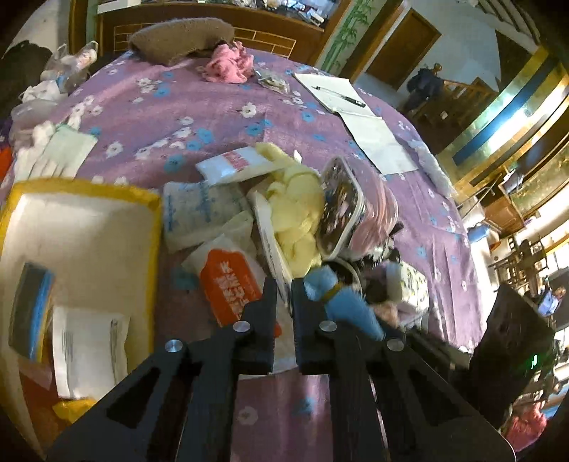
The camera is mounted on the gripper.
real distance the point at <435, 119> to the point at <428, 176> (cm)	320
real distance the point at <275, 162> to the point at <327, 238> (cm)	9
real distance the point at <407, 115> to the point at <297, 402> (cm)	346
camera depth of the point at <327, 238> (cm)	18
proximity winner the point at <465, 167> vs the point at <407, 115>	point at <465, 167>
